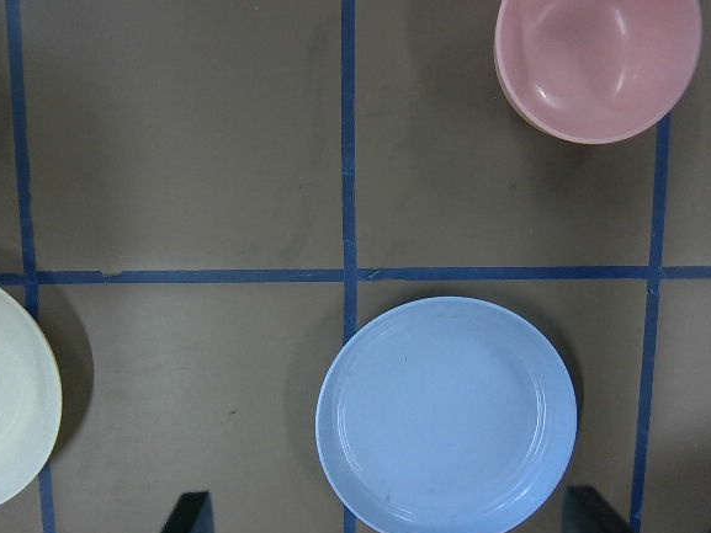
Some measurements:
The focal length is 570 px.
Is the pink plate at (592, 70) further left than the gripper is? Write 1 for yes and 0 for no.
0

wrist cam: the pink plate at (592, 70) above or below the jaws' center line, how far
19.2 centimeters up

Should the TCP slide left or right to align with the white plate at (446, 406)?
Right

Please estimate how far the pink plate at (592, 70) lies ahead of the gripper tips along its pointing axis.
27.9 centimeters

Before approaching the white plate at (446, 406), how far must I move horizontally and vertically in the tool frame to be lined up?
7.1 centimeters right, 6.4 centimeters down

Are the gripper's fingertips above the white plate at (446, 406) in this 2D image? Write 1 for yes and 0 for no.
0

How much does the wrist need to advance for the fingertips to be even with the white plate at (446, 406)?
29.2 centimeters

